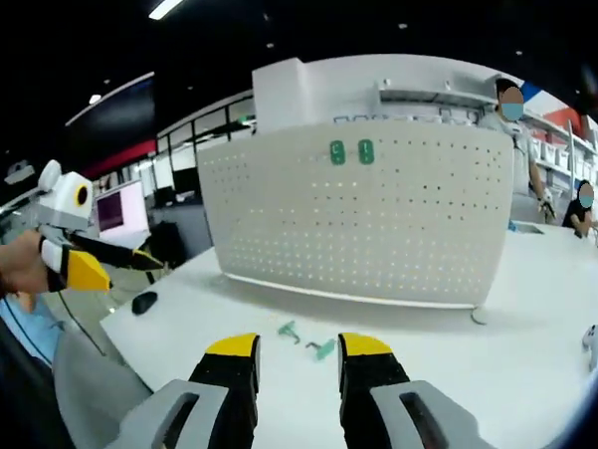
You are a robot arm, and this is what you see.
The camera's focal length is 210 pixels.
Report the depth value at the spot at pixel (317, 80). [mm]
About 2452 mm

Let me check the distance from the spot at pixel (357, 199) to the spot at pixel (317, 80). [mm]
About 2878 mm

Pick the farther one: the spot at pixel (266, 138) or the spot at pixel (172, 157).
The spot at pixel (172, 157)

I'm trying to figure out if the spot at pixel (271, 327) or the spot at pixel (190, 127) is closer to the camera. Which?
The spot at pixel (271, 327)

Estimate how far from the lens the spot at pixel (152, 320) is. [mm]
About 398 mm

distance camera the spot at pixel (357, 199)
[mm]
About 375 mm

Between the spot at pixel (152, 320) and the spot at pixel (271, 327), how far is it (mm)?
About 316 mm

